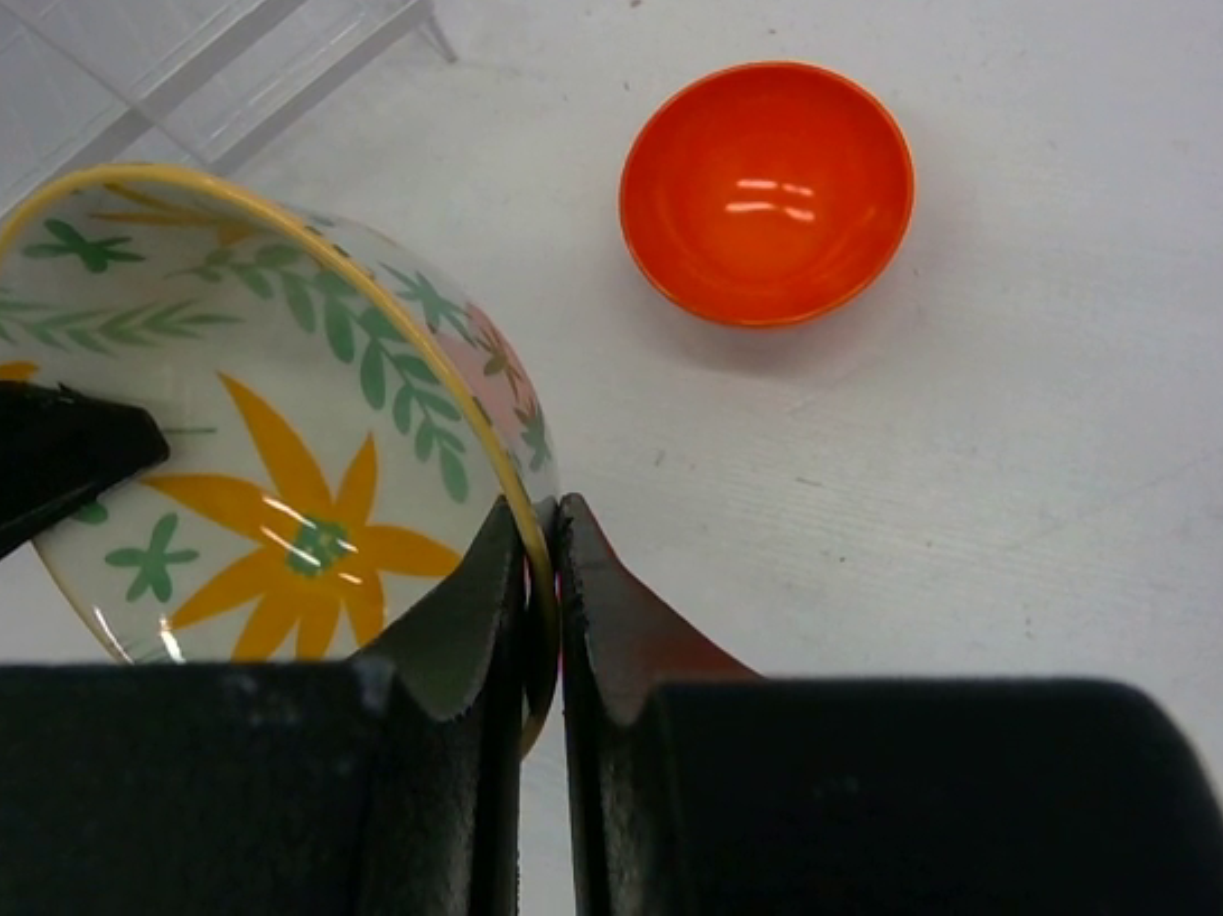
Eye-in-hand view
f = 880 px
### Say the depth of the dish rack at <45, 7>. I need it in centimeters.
That's 53.4cm.

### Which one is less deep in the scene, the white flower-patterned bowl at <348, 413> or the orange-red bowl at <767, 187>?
The white flower-patterned bowl is the nearer one.

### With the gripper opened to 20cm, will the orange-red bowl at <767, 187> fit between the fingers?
Yes.

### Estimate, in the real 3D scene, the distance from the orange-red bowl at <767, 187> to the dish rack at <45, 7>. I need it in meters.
Around 0.459m, point to point.

